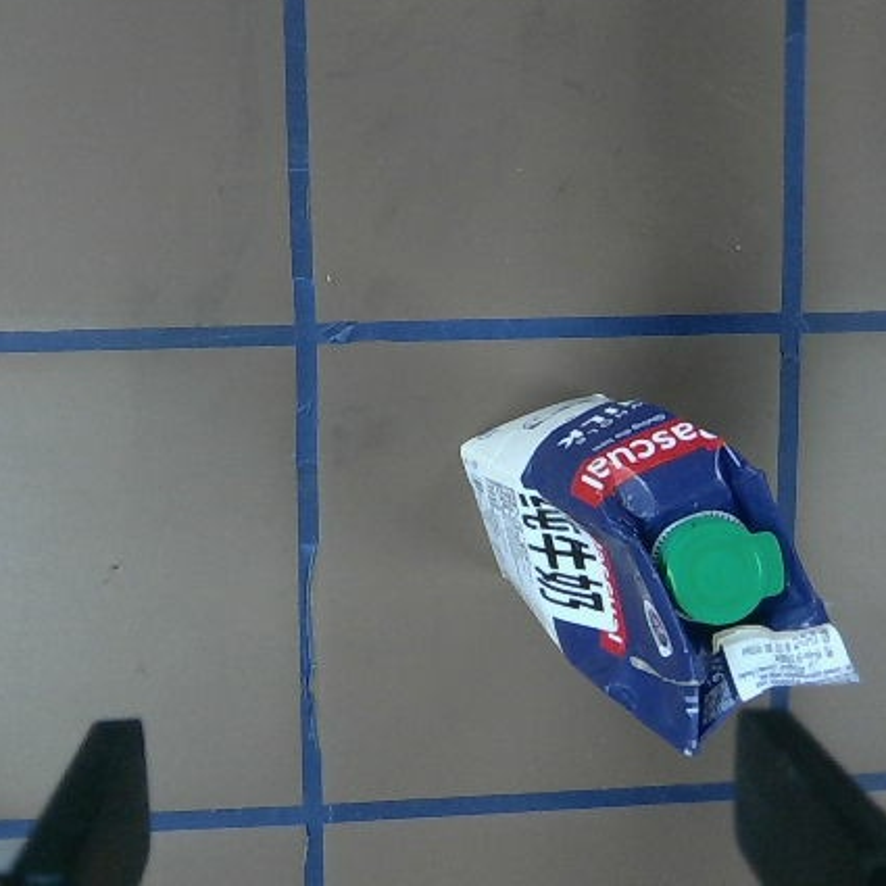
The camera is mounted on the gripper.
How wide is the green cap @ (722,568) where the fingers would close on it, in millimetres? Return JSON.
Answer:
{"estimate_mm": 35}
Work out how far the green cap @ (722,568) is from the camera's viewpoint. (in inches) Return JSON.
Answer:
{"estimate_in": 11.3}
